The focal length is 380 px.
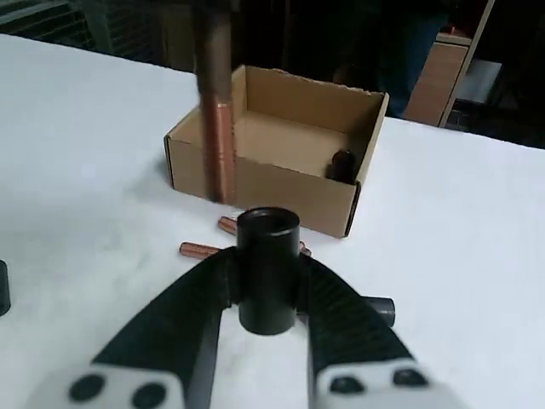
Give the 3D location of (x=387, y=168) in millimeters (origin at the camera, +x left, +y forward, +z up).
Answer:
(-102, 368, 35)

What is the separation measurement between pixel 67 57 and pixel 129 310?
0.417m

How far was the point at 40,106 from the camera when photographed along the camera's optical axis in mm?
404

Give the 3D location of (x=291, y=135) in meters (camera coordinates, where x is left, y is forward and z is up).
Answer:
(-0.012, 0.393, 0.071)

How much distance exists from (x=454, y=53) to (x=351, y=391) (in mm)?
1093

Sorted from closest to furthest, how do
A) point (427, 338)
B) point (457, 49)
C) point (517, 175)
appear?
1. point (427, 338)
2. point (517, 175)
3. point (457, 49)

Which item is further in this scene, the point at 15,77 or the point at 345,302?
the point at 15,77

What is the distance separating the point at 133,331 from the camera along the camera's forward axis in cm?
9.1

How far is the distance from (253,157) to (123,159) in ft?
0.383

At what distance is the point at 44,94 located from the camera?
0.424m

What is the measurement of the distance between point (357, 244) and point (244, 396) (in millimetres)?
136

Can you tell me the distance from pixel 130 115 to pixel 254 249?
34.1 cm

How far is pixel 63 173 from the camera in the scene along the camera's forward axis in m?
0.326

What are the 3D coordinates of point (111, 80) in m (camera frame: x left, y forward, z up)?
(0.202, 0.464, 0.149)

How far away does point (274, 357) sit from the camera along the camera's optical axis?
21.9 centimetres

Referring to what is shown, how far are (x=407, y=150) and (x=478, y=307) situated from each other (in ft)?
0.607

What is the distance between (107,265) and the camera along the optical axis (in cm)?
25.7

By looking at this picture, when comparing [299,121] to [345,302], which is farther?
[299,121]

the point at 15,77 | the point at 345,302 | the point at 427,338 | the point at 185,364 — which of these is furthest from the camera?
the point at 15,77

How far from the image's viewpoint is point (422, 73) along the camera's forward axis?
1.046 metres

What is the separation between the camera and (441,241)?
298 mm

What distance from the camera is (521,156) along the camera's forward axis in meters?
0.396

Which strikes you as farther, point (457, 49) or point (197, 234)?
point (457, 49)
